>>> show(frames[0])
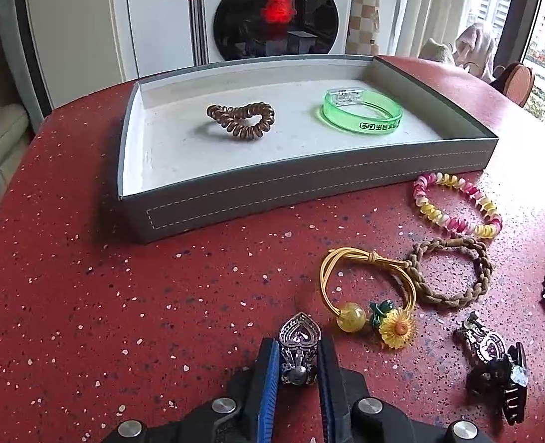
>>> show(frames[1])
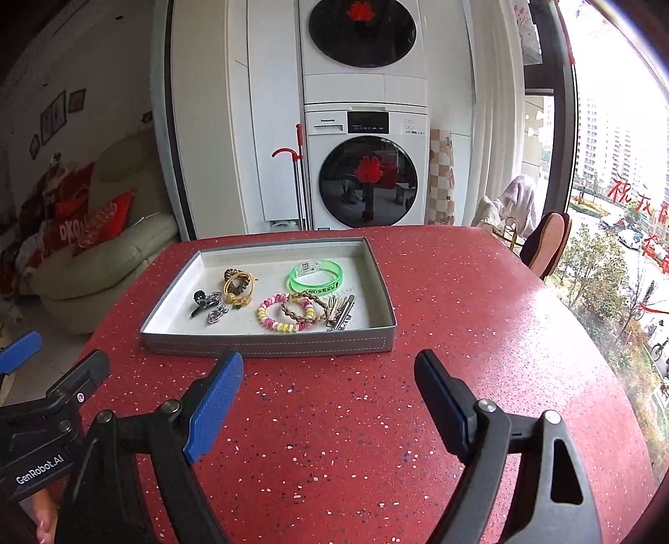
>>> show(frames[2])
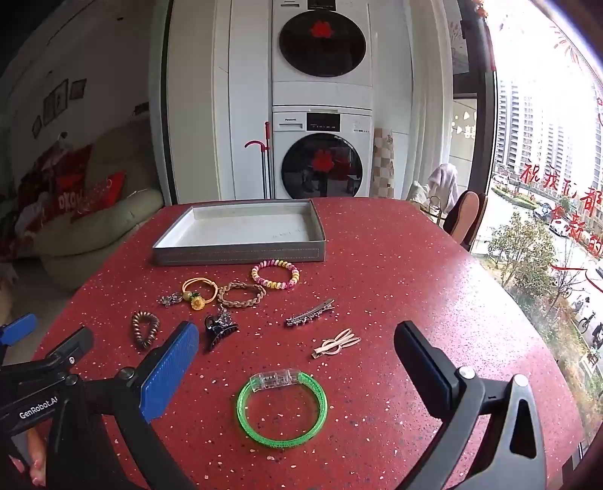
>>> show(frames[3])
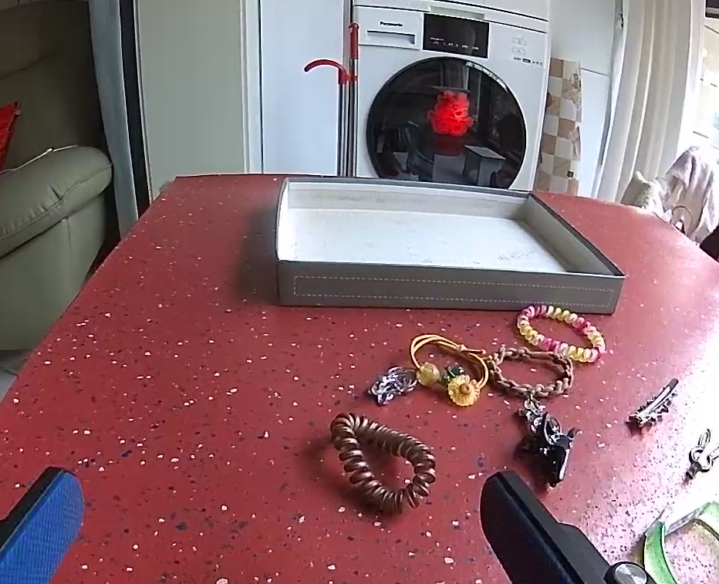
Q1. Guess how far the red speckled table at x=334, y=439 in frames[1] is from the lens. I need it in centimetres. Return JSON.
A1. {"answer_cm": 18.4}

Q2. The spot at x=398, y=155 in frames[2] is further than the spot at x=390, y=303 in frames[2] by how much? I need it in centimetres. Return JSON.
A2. {"answer_cm": 112.9}

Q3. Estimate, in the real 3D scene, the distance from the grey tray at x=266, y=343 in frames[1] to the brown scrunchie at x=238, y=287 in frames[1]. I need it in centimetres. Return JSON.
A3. {"answer_cm": 12.9}

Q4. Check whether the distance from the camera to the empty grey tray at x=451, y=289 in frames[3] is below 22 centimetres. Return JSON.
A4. {"answer": false}

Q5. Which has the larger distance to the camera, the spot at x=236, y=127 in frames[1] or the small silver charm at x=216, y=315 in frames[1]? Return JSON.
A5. {"answer": "spot at x=236, y=127 in frames[1]"}

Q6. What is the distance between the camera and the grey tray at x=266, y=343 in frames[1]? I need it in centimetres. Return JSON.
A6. {"answer_cm": 24.5}

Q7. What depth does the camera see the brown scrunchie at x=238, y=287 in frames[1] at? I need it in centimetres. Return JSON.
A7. {"answer_cm": 34.3}

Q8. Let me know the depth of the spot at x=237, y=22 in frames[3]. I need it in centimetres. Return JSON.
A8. {"answer_cm": 94.5}

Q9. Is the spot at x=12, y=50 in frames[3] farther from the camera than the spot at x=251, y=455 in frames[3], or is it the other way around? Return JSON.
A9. {"answer": "spot at x=12, y=50 in frames[3]"}

